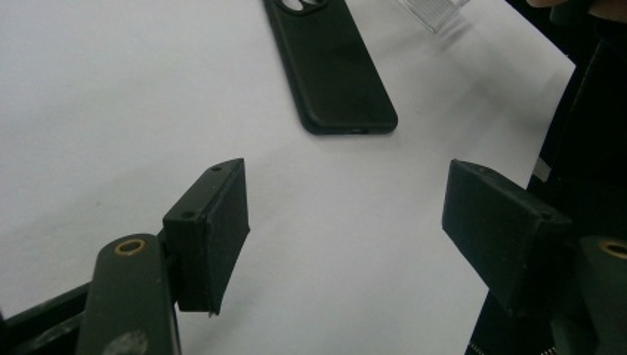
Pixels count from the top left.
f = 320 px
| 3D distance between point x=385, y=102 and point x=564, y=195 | 22 centimetres |
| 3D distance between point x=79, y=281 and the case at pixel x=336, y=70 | 19 centimetres |
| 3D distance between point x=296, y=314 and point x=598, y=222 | 29 centimetres |
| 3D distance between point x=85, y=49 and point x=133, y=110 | 5 centimetres |
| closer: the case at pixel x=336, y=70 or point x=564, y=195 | the case at pixel x=336, y=70 |
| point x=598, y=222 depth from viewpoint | 28 centimetres |
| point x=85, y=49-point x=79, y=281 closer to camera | point x=79, y=281 |
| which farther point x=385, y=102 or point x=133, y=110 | point x=385, y=102 |
